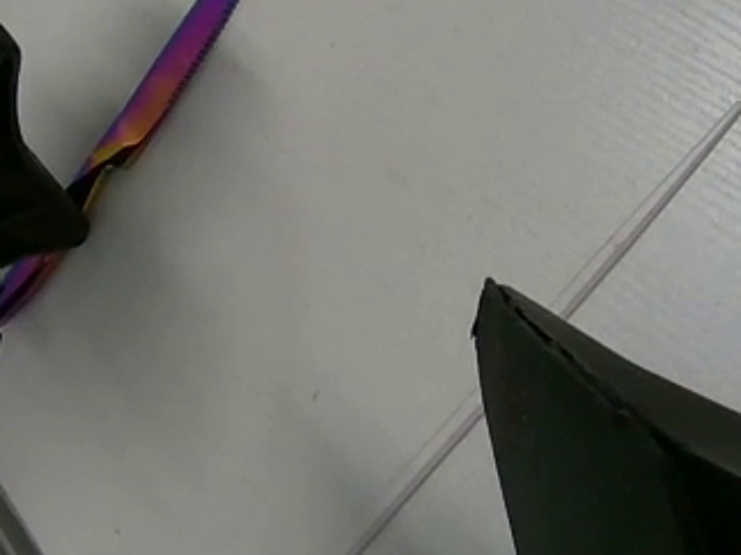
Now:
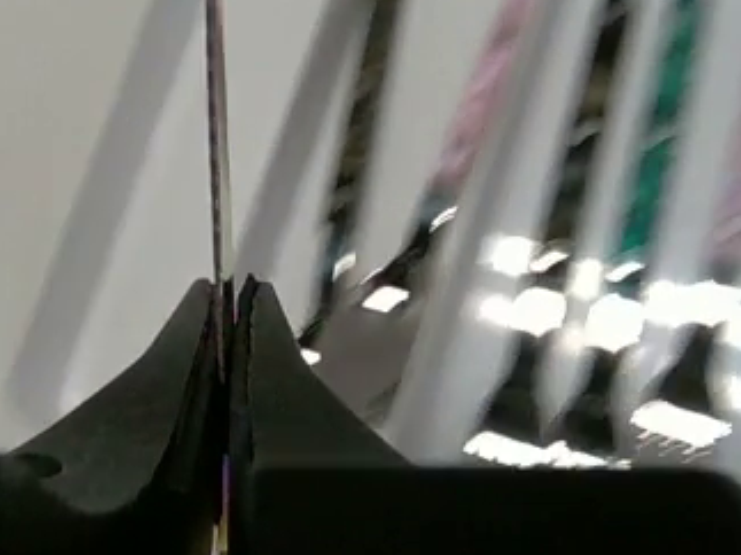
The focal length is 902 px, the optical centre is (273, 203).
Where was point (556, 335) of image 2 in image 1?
out of view
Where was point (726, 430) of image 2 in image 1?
out of view
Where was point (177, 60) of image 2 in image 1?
out of view
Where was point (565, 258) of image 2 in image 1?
out of view
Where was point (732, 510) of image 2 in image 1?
on the gripper
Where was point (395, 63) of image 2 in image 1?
out of view
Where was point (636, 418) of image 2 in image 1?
out of view
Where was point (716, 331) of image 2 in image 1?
out of view
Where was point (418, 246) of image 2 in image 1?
out of view
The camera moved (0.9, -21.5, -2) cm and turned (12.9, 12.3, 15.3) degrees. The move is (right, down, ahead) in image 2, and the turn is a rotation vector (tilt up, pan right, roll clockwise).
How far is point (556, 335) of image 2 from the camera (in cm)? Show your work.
Same point in image 1: out of view, so can't triangulate
Depth ≈ 30.7 cm
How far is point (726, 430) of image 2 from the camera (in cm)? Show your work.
Same point in image 1: out of view, so can't triangulate
Depth ≈ 28.0 cm
